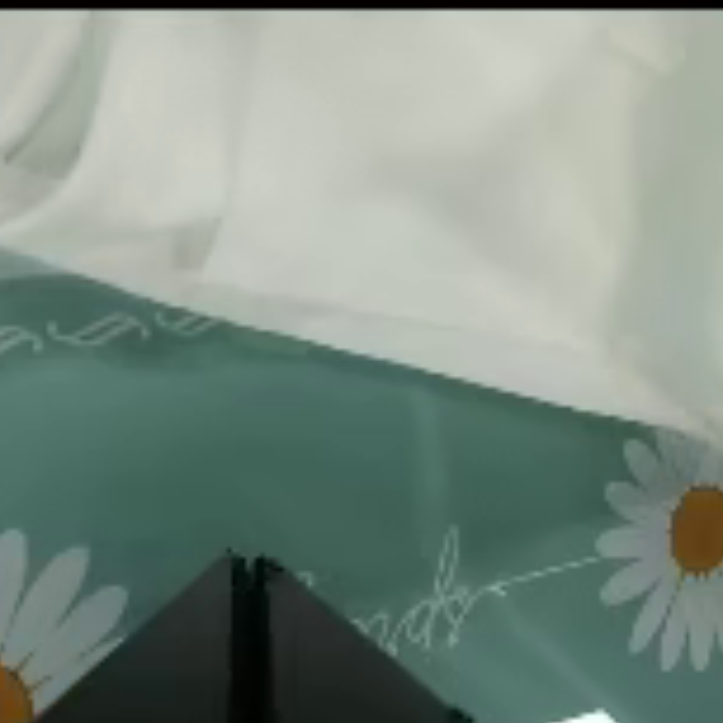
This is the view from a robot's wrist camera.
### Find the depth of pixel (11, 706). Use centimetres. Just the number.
33.4

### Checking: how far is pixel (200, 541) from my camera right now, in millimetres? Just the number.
368

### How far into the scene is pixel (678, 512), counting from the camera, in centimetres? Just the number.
48.6

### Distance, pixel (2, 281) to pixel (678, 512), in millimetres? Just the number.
298

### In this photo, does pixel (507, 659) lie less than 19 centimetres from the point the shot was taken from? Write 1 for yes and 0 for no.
0

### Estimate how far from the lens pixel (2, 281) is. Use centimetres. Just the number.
33.2

